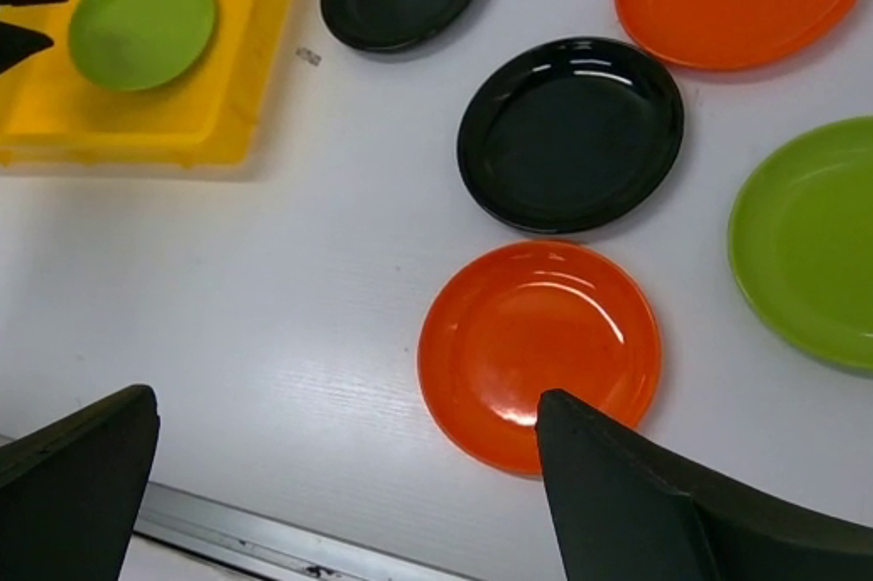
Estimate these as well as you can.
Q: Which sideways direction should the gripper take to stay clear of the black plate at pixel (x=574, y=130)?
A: left
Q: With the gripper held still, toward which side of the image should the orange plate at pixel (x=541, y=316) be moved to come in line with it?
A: left
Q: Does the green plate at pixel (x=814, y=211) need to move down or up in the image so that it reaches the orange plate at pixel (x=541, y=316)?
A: down
